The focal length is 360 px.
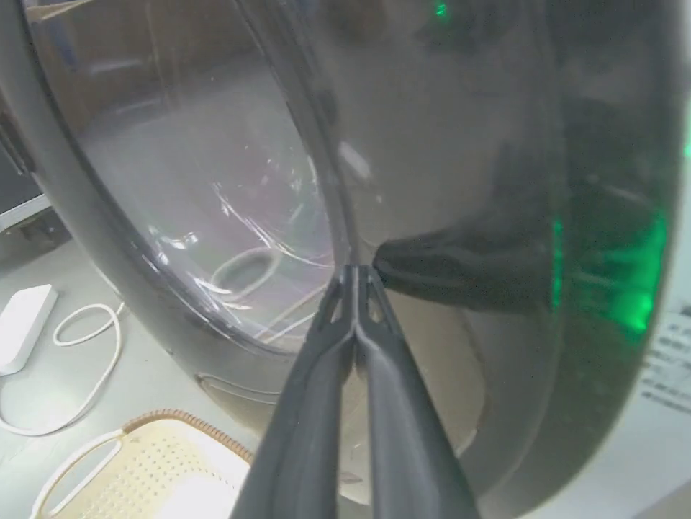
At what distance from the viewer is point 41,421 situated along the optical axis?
610 mm

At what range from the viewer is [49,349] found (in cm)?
73.8

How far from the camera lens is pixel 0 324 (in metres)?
0.763

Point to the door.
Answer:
(593, 216)

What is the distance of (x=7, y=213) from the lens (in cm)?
85.7

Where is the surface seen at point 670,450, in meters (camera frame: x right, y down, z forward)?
(0.127, 0.075, 0.130)

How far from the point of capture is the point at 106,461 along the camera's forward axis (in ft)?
1.375

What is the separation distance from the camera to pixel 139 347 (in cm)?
72.2

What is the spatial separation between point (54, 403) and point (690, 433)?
0.867 m

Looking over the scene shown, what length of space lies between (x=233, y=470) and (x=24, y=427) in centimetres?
45.2

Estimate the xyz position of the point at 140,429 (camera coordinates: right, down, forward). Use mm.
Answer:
(-259, 215, 440)

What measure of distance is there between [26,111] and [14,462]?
0.602 m

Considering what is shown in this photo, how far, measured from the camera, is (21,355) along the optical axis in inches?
27.86

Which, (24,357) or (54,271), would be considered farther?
(54,271)

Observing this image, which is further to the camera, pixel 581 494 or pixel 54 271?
pixel 54 271

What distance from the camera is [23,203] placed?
0.882 meters

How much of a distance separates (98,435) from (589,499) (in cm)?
70.2

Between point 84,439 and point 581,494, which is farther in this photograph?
point 84,439
